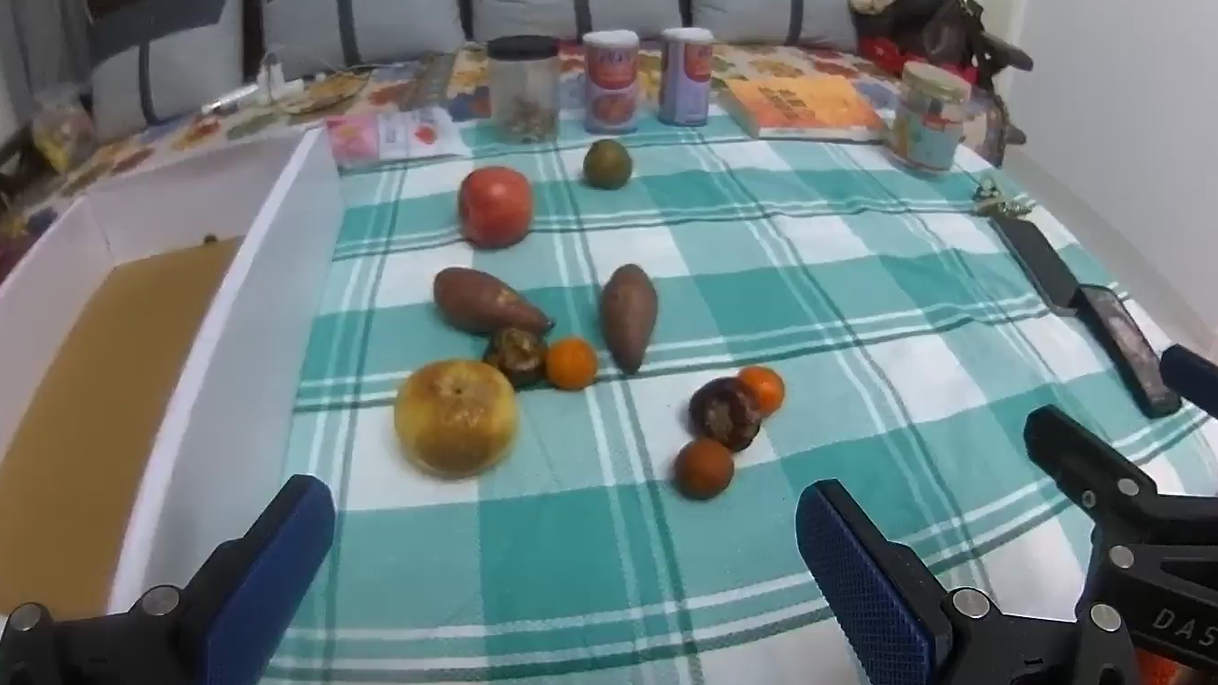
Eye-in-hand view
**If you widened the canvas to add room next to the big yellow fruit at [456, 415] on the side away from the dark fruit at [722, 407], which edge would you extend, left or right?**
Left

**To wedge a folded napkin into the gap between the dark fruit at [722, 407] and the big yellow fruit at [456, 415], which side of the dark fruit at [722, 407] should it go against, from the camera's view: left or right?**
Left

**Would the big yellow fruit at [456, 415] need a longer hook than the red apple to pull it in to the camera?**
No

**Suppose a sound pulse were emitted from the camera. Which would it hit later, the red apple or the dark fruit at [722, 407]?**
The red apple

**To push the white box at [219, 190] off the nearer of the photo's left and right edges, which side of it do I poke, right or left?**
Right

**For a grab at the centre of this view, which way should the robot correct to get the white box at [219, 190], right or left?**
Left

